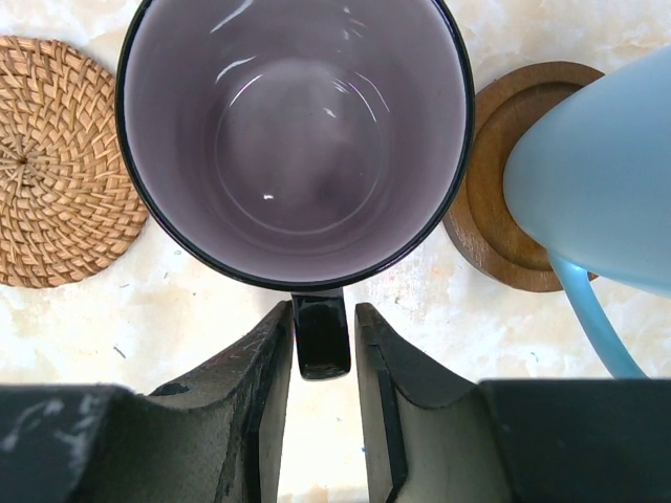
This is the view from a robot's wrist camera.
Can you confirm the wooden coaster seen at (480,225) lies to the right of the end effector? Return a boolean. True
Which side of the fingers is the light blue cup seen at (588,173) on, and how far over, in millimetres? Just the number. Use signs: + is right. +86
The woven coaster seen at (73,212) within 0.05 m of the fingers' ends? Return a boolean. False
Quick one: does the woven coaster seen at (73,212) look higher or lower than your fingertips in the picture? Higher
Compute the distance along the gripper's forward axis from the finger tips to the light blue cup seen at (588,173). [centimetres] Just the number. 2.5
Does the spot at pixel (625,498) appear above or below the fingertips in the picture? Below
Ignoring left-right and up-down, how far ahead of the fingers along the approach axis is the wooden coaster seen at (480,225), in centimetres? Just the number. 5.8
